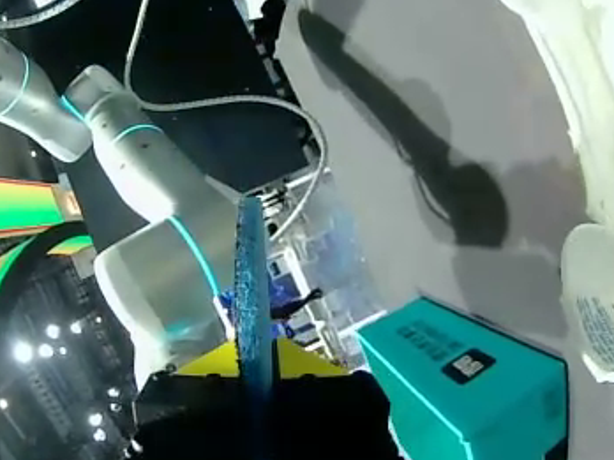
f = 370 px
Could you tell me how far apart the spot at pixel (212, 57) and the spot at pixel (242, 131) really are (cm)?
56.7 centimetres

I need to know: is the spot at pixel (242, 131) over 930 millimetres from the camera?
yes

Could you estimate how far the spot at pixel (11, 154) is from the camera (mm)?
5106 millimetres

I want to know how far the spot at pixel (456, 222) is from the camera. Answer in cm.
45.5 centimetres

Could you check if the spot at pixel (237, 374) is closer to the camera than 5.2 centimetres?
no

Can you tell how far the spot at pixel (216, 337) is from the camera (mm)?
341 millimetres

